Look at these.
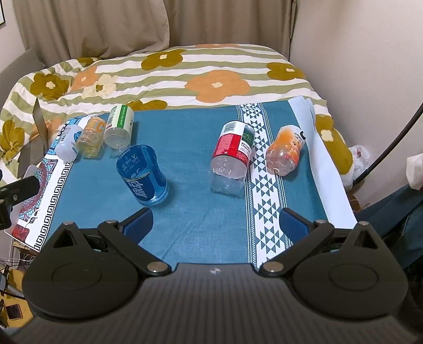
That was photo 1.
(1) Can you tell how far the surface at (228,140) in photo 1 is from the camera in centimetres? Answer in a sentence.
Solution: The camera sees the surface at (228,140) in photo 1 at a depth of 32.9 cm.
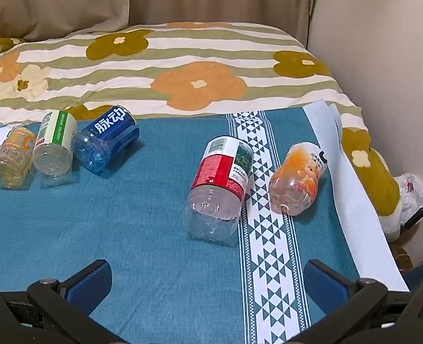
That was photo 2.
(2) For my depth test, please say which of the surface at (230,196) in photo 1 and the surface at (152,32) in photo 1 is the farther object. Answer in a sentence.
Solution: For the surface at (230,196) in photo 1 versus the surface at (152,32) in photo 1, the deeper object is the surface at (152,32) in photo 1.
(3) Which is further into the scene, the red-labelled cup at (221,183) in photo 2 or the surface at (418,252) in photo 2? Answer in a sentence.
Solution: Depth comparison of the red-labelled cup at (221,183) in photo 2 and the surface at (418,252) in photo 2: the farther is the surface at (418,252) in photo 2.
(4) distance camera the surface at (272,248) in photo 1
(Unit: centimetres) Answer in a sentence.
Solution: The surface at (272,248) in photo 1 lies at roughly 27.3 cm from the camera.
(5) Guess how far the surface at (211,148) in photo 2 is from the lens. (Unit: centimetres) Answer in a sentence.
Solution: From the look of it, the surface at (211,148) in photo 2 is 37.9 cm from the camera.
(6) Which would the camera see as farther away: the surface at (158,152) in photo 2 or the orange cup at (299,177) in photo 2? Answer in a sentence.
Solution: Comparing how far the surface at (158,152) in photo 2 and the orange cup at (299,177) in photo 2 are from the camera, the farther is the surface at (158,152) in photo 2.
